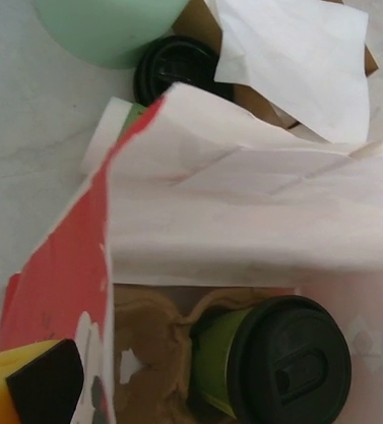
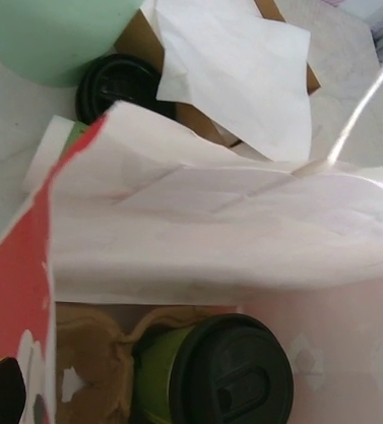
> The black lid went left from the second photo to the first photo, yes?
no
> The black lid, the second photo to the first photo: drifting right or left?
right
